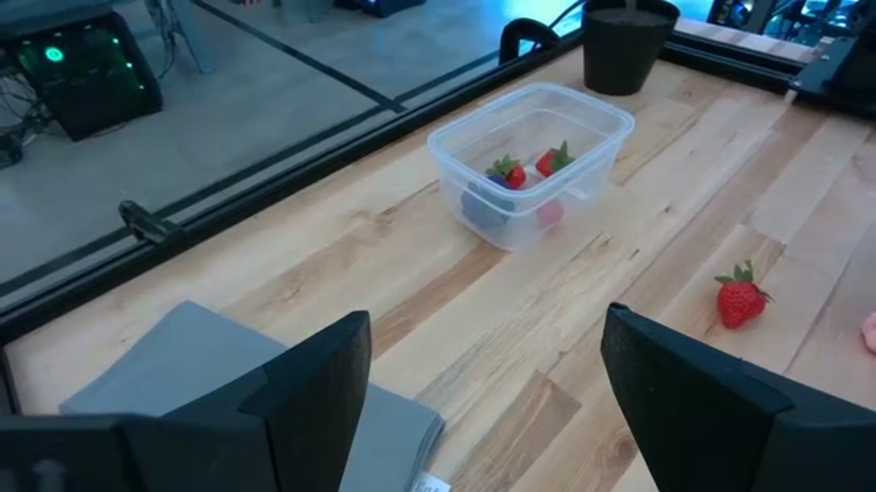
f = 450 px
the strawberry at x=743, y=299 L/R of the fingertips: Right.
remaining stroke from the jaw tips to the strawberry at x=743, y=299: 8.1 in.
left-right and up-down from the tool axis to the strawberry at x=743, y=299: Right: 8.6 in / down: 3.7 in.
